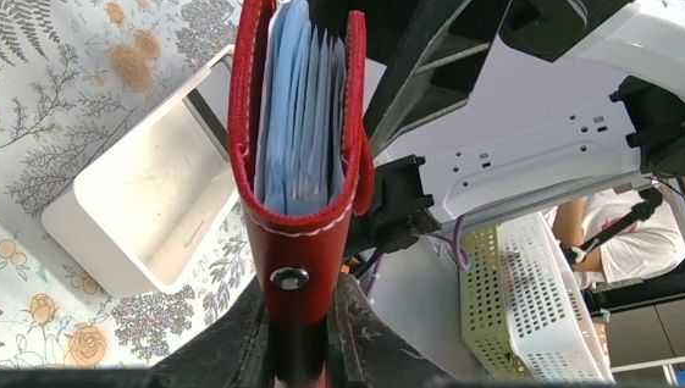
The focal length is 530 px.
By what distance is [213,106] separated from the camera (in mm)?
518

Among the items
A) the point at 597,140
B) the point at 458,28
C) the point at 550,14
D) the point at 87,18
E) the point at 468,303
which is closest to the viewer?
the point at 458,28

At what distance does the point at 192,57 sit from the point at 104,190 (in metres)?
0.21

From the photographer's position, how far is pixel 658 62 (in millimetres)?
374

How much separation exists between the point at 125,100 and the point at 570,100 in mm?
658

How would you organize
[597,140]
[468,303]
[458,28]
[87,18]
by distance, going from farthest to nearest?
[468,303] → [597,140] → [87,18] → [458,28]

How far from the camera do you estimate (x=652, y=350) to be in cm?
434.7

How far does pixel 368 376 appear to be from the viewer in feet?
0.24

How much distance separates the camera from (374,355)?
0.09 metres

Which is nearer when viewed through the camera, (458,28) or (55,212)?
(458,28)

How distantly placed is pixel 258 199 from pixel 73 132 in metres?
0.36

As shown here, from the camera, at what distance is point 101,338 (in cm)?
35.0

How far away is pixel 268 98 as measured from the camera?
100mm

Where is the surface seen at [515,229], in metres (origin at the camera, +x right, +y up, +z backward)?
(0.318, -0.068, -0.988)

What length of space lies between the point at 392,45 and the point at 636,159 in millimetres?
356

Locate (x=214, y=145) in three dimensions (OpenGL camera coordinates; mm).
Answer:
(-131, 48, -527)

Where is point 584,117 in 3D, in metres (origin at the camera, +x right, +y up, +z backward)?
(0.222, 0.070, -0.500)

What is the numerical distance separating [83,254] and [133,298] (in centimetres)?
6.2

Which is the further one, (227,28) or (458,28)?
(227,28)

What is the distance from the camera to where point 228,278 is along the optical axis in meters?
0.48

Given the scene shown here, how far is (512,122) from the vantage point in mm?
864

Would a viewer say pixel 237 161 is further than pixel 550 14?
No

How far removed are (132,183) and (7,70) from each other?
11.9 centimetres
